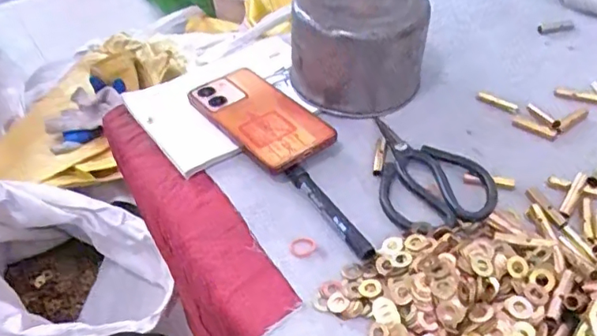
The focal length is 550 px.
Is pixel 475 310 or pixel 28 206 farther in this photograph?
pixel 28 206

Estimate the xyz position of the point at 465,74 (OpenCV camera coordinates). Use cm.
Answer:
(18.0, -10.1, 58.9)

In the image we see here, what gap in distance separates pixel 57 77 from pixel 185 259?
2.729 feet

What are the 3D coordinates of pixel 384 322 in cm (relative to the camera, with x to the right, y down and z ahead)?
(6.0, 10.8, 38.2)

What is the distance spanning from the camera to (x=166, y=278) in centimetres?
75.1

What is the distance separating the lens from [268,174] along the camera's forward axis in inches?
19.27

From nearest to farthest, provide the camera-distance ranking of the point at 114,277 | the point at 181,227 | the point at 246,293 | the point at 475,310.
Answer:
1. the point at 475,310
2. the point at 246,293
3. the point at 181,227
4. the point at 114,277

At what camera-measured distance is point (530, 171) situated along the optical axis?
1.572ft

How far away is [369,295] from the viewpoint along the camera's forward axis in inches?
15.66

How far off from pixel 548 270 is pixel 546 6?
39.9 cm

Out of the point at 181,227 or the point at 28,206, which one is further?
the point at 28,206

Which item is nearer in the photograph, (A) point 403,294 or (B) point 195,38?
(A) point 403,294

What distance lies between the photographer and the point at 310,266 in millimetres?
433

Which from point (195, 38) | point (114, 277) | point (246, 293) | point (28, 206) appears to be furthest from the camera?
point (195, 38)

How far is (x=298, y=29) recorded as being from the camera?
53.0 centimetres

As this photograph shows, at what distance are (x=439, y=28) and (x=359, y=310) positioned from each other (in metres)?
0.39

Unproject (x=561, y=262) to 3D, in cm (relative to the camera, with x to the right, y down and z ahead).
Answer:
(18.8, 6.7, 39.1)

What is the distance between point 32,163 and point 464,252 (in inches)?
31.81

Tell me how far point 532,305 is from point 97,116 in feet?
2.42

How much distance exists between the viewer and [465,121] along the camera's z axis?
20.95 inches

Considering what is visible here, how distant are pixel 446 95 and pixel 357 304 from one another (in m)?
0.27

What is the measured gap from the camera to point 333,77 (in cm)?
54.4

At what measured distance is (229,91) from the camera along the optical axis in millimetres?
554
